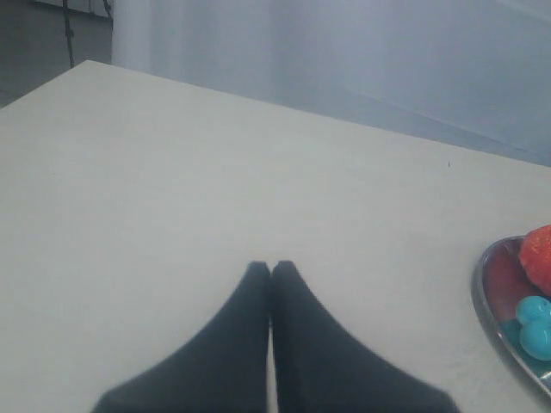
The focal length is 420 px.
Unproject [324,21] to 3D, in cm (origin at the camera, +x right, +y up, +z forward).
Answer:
(10.6, 35.2, 90.0)

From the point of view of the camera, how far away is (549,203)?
1.898 ft

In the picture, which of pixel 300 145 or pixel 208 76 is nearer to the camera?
pixel 300 145

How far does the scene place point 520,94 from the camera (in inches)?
37.06

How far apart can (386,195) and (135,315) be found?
1.062 ft

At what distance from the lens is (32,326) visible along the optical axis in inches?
11.44

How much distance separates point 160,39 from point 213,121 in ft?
1.460

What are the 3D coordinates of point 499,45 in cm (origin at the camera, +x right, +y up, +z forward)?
(47.2, 29.8, 89.5)

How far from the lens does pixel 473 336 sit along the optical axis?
0.350 m

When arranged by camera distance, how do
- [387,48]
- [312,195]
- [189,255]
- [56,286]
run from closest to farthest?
[56,286] → [189,255] → [312,195] → [387,48]

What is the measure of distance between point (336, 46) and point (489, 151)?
43.7 cm

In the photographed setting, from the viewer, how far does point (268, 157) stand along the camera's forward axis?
53.4cm

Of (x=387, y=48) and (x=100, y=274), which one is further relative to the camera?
(x=387, y=48)

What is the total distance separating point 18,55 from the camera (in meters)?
2.482

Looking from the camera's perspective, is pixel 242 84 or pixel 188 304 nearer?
pixel 188 304

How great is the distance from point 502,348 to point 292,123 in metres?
0.399

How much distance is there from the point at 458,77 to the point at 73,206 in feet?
2.759

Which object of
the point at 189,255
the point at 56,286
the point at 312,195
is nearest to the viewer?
the point at 56,286

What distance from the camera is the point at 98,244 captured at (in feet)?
1.188

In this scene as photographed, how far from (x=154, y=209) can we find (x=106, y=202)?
45mm

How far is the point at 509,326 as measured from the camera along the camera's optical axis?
353mm

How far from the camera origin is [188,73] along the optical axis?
38.73 inches

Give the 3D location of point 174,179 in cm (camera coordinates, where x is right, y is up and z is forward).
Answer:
(-10.8, 0.9, 45.9)
